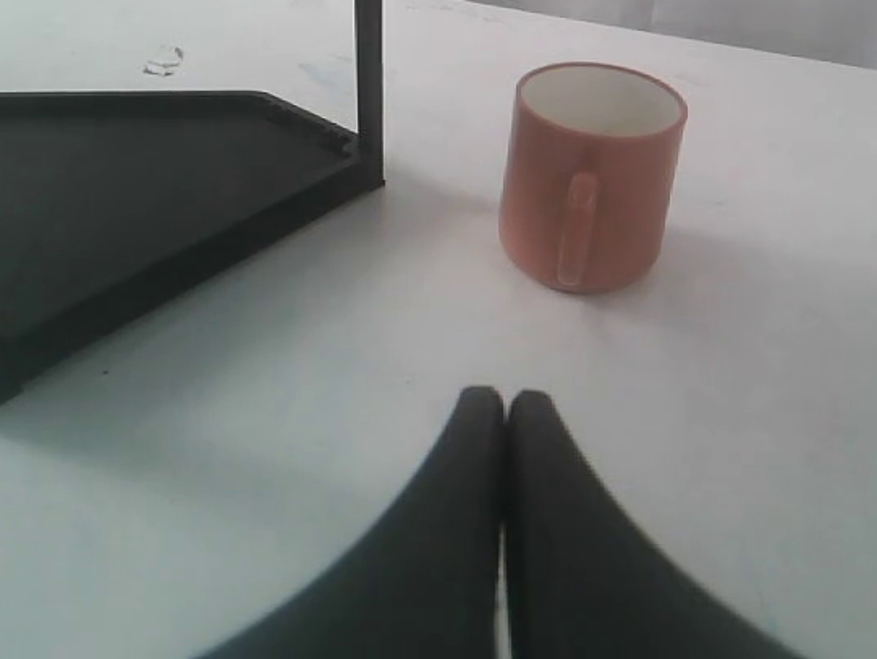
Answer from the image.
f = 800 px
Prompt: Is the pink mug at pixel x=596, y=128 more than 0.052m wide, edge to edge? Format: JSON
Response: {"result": true}

